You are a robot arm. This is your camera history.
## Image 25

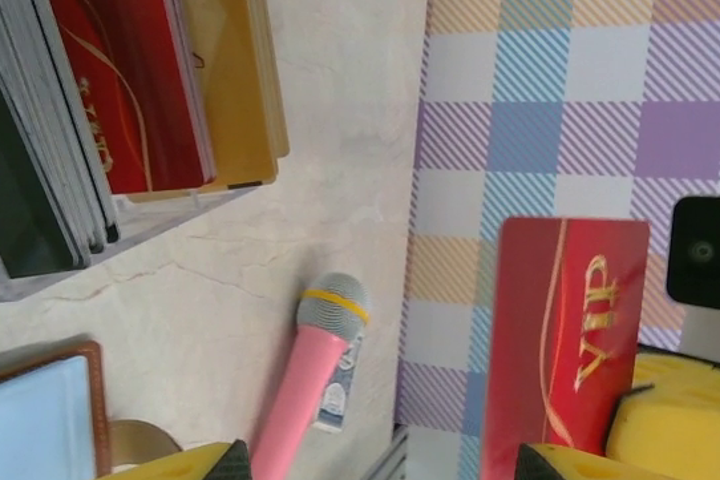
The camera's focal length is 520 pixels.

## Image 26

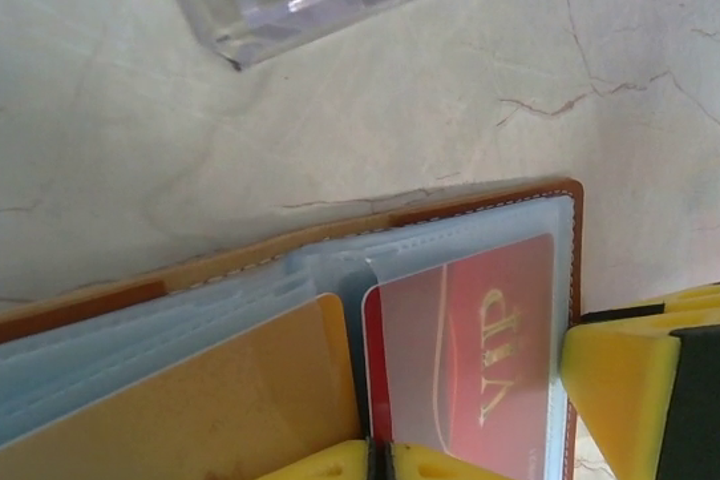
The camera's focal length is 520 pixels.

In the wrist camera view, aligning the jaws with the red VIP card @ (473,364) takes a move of 1.9 cm right and 0.8 cm up.
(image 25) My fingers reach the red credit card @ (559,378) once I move 3.7 cm right, 0.6 cm up and 1.9 cm forward.
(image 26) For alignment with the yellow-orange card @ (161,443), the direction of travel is left.
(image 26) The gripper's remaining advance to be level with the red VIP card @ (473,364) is 2.0 cm.
